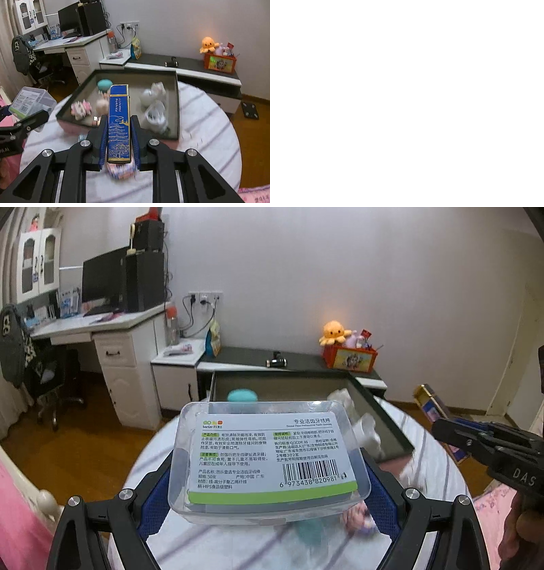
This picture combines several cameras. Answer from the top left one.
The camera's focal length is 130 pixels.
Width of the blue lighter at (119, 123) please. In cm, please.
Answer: ~1.8cm
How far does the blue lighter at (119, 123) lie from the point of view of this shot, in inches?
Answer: ~4.0in
